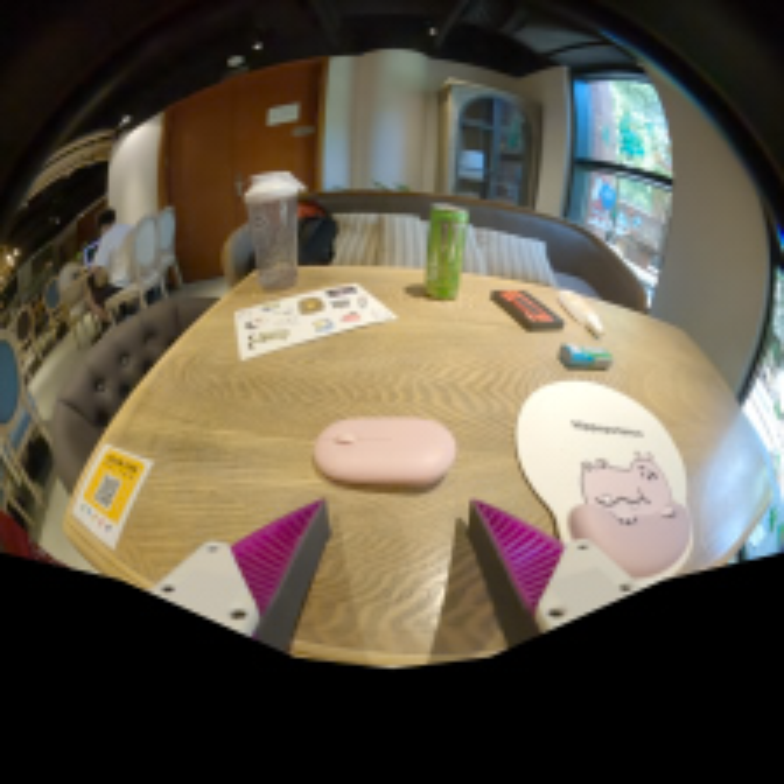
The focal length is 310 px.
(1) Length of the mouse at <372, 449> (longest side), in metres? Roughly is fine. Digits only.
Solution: 0.10
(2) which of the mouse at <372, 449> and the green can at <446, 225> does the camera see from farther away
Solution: green can
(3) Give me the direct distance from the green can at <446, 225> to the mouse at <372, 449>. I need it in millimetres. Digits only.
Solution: 344
